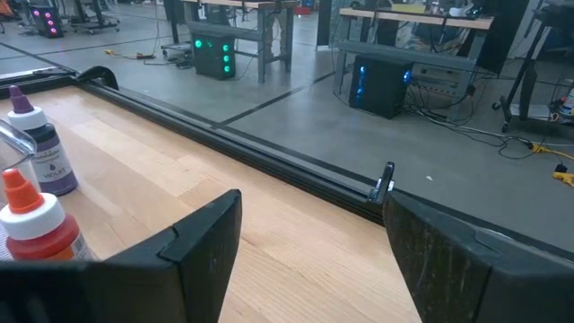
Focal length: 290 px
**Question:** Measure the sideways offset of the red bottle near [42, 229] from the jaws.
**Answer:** 15.5 centimetres left, roughly.

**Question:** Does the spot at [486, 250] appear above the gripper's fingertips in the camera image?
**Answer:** No.

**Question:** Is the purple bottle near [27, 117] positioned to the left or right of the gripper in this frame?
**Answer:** From what I can see, left.

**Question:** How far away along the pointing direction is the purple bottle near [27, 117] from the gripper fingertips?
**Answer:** Approximately 18.2 centimetres.

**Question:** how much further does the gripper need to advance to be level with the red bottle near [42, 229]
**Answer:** Looks like 4.8 centimetres.

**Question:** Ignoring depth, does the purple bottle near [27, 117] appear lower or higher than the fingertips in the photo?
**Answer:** In the photo, the purple bottle near [27, 117] appears higher than the fingertips.

